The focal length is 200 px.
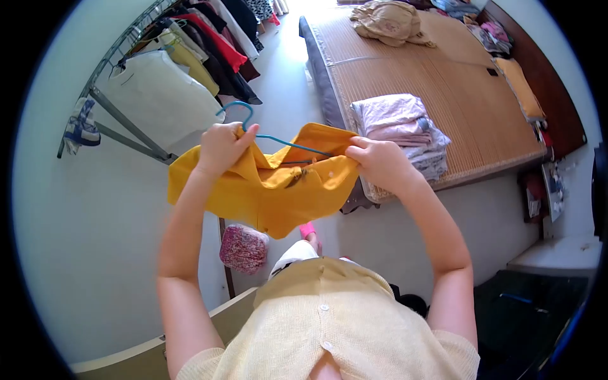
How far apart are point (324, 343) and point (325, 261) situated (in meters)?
0.26

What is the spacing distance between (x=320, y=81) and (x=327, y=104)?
0.20 meters

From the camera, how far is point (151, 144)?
0.64 m

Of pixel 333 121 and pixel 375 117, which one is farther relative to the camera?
pixel 333 121

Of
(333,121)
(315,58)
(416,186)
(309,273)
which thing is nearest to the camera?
(416,186)

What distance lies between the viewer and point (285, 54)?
1.95 metres

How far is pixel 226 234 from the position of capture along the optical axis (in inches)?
46.89

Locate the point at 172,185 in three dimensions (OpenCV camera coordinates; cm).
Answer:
(-34.7, -1.5, 40.5)

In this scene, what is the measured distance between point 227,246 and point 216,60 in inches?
42.70

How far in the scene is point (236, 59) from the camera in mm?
828

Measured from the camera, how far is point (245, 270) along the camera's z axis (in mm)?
1119

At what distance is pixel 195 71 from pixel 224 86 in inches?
8.52

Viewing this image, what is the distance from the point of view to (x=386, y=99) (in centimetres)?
78.9

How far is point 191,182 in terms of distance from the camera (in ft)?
0.93

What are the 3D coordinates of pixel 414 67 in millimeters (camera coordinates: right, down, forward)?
(695, -819, 952)

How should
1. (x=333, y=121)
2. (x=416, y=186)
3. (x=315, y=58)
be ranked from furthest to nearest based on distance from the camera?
1. (x=315, y=58)
2. (x=333, y=121)
3. (x=416, y=186)

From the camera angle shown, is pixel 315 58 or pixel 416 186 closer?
pixel 416 186

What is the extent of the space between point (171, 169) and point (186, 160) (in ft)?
0.22

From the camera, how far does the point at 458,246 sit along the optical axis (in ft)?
0.83

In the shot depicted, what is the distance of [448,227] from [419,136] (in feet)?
1.89

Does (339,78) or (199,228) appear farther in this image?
(339,78)

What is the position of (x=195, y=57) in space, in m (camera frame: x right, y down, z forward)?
(-0.489, -0.576, 0.577)

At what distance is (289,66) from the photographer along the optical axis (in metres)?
1.95
